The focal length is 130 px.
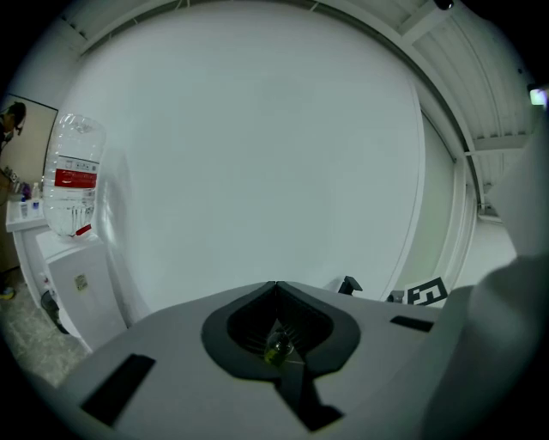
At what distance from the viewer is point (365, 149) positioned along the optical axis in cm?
43.8

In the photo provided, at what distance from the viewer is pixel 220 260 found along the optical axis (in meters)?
0.437

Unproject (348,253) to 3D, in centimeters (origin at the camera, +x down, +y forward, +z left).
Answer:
(14.0, 49.5, -31.2)

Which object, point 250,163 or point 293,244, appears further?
point 293,244

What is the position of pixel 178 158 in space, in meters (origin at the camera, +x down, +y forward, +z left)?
(-0.215, 0.367, 0.335)

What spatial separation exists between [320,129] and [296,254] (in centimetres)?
47.7

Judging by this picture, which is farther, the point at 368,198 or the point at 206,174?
the point at 368,198

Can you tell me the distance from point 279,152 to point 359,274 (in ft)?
2.078

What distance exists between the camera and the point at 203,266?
0.432 metres

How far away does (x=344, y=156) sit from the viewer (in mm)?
433

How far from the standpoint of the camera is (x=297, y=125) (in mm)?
398

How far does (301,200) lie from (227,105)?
438 millimetres

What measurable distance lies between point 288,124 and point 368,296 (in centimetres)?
90.5

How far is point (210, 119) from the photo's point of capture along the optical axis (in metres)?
0.360

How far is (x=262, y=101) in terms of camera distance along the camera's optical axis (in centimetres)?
37.0

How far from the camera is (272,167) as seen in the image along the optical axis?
1.350 ft

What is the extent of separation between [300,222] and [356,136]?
16.90 inches

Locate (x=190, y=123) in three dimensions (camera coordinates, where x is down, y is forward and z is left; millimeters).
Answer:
(-347, 352, 301)

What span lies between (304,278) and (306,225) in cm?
21.9

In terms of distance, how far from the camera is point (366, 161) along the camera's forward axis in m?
0.447
